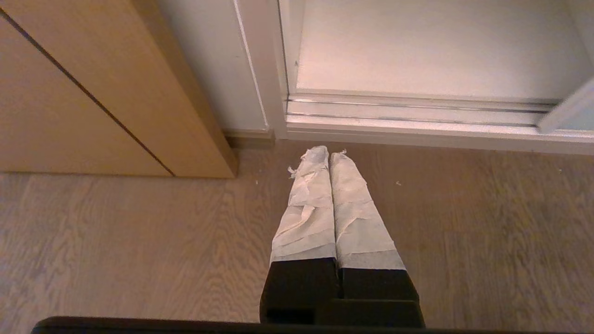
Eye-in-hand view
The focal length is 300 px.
Depth comparison of the point at (423,29) and the point at (532,197): the farther is the point at (423,29).
The z-distance from the camera to the point at (420,118) is 0.763 m.
The camera sees the point at (79,168) at a depth of 0.750 m.
Seen from the camera, the point at (512,195) lies at a depth of 0.749 m.
